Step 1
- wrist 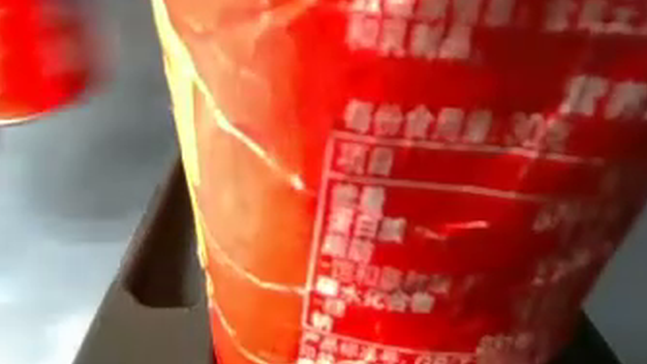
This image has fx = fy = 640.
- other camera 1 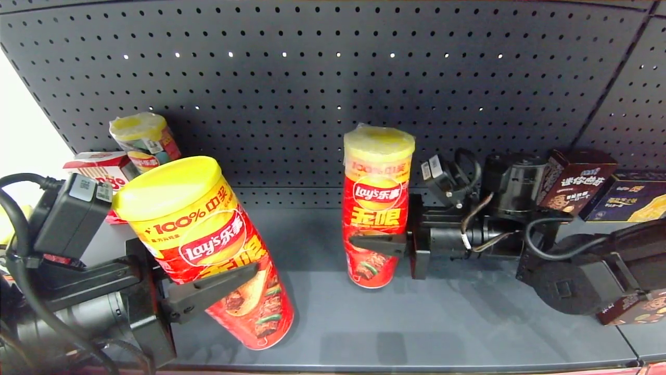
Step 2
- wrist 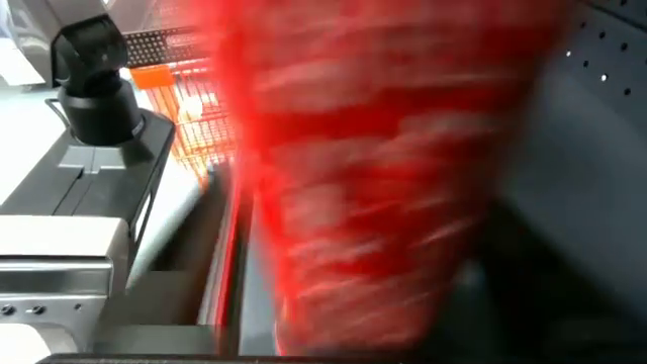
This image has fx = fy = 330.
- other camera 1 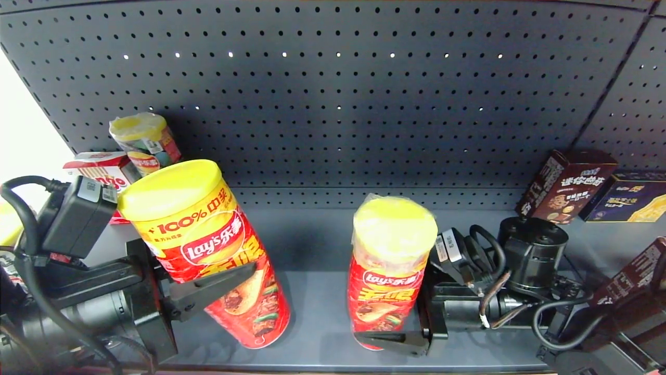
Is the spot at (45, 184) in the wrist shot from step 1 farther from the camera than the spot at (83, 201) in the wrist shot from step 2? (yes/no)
No.
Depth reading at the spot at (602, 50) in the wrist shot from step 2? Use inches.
About 11.3 in.
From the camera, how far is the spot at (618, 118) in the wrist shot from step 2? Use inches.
About 10.8 in.
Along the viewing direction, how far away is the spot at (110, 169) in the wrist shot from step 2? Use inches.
About 17.5 in.
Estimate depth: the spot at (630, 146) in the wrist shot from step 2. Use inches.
About 10.3 in.
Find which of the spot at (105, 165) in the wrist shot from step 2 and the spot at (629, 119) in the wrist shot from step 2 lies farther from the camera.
The spot at (105, 165) in the wrist shot from step 2.
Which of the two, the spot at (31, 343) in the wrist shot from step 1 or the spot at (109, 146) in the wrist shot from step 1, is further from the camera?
The spot at (109, 146) in the wrist shot from step 1.
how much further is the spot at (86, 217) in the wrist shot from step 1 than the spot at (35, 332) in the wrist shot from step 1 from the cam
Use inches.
About 1.4 in.
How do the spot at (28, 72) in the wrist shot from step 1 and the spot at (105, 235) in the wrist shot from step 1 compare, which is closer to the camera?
The spot at (28, 72) in the wrist shot from step 1.
